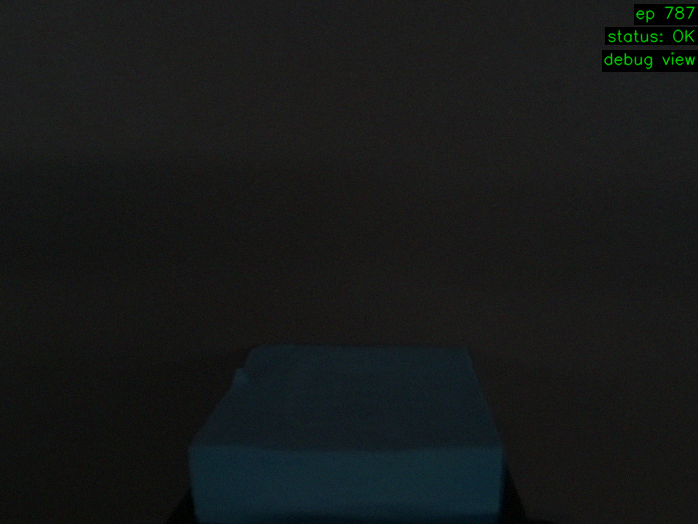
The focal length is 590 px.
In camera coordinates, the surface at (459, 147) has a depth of 15.7 cm.
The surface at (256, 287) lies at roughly 16.7 cm from the camera.
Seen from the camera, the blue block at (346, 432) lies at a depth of 12.1 cm.
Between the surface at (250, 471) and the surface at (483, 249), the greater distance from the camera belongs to the surface at (483, 249).
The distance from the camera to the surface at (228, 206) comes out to 16.3 cm.
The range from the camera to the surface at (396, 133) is 15.7 cm.
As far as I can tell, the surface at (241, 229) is 16.4 cm from the camera.
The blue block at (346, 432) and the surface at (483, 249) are 6.8 cm apart.
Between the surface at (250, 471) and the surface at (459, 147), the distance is 9.6 cm.
